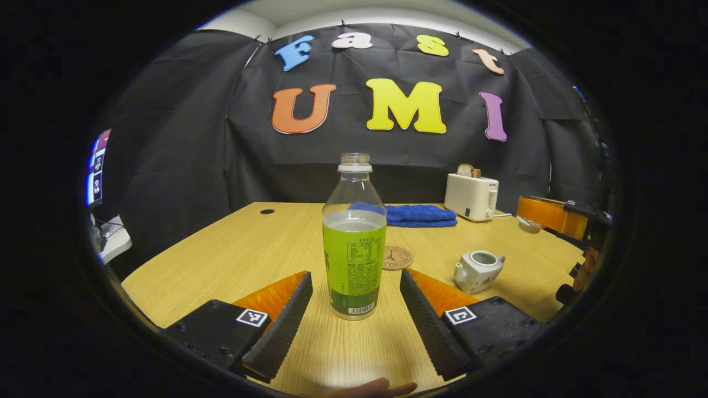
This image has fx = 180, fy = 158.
Along the optical axis, the round coaster near (396, 257) is offset behind the small white teapot near (477, 270) by 136mm.
Along the optical axis, the spot at pixel (412, 242) is offset behind the table near (249, 249) by 62mm.
Along the optical axis, the spot at pixel (444, 208) is offset behind the spot at pixel (411, 263) by 346mm.
Along the optical axis, the spot at pixel (321, 118) is offset behind the spot at pixel (223, 222) by 189mm.
The round coaster near (396, 257) and the table near (249, 249) sit about 299mm from each other.
